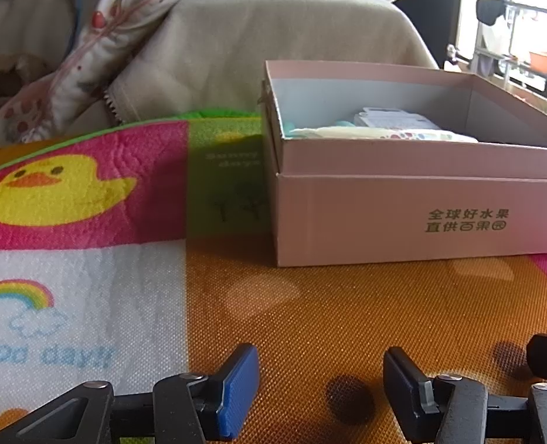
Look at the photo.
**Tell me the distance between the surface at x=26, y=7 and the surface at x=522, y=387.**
46 in

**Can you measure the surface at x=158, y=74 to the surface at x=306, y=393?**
14 in

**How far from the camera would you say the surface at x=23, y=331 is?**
7 in

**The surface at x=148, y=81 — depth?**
16 in

